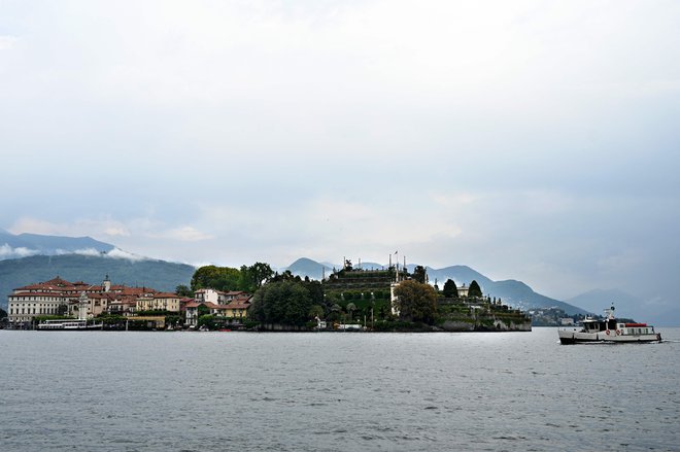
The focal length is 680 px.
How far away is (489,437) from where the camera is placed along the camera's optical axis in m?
34.2

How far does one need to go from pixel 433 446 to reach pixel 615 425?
1187cm

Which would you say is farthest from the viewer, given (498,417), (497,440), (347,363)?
(347,363)

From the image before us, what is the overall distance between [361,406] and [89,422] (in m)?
16.4

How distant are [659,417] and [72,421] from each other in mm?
33643

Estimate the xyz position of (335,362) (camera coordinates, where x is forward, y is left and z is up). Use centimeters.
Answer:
(7719, 53, -1558)

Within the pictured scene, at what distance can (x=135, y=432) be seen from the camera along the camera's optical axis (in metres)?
34.6

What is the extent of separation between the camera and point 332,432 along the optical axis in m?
35.1

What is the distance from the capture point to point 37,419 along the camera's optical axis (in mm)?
38125

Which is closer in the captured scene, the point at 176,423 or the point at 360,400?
the point at 176,423

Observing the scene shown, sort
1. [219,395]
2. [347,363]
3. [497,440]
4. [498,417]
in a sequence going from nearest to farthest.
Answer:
1. [497,440]
2. [498,417]
3. [219,395]
4. [347,363]

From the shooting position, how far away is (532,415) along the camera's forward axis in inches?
1588

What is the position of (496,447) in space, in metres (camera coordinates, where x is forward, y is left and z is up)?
(31.77, -7.30, -10.37)

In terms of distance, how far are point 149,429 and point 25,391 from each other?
64.3 ft

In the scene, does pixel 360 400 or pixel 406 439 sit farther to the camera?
pixel 360 400

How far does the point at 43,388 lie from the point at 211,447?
2633 centimetres

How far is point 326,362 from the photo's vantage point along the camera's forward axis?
7731 centimetres

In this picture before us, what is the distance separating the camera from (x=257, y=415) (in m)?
39.9

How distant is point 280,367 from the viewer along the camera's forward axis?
71.4 m

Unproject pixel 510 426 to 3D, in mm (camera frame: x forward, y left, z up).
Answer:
(36875, -9262, -10913)

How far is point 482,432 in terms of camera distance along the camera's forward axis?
116ft

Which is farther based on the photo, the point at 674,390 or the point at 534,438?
the point at 674,390

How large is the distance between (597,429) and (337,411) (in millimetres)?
14885
